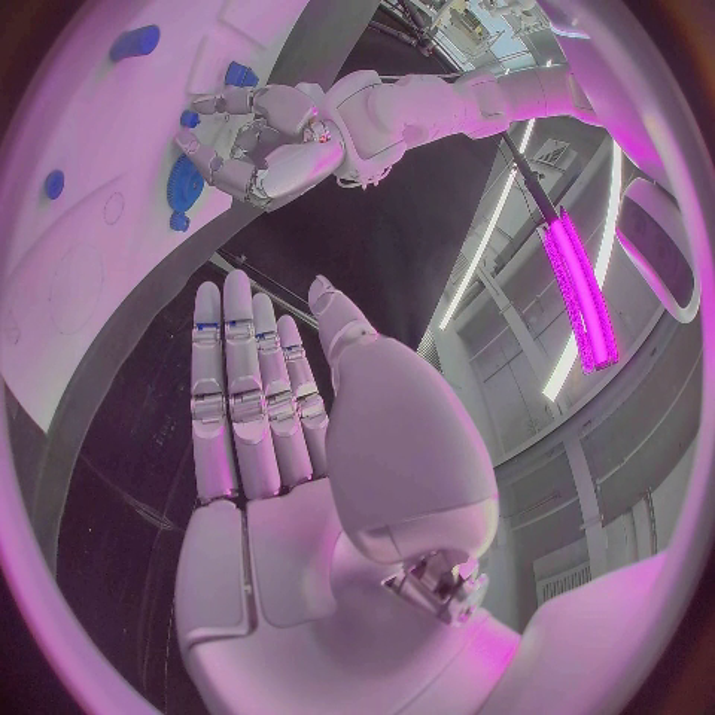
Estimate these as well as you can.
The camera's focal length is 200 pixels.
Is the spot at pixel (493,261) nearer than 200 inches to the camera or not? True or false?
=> true
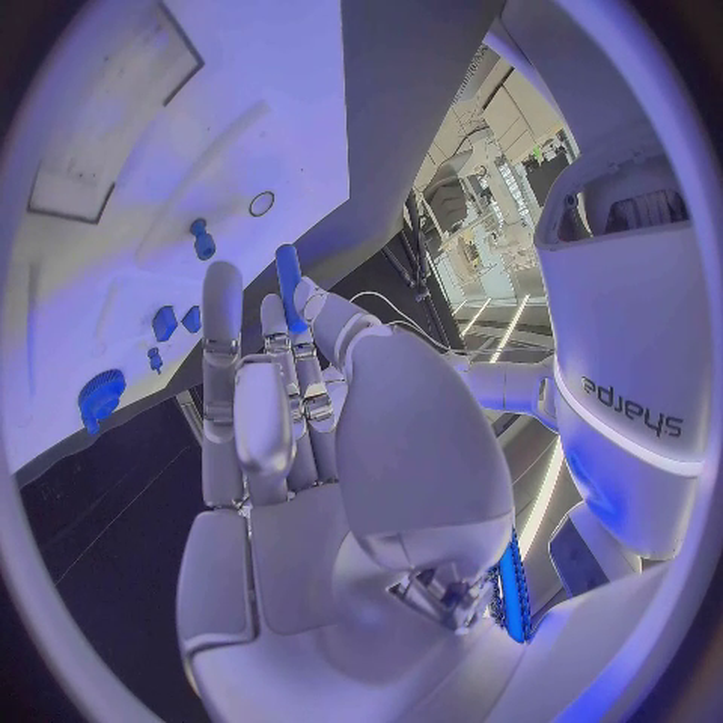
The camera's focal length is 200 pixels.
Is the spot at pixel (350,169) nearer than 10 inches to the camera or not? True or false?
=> true
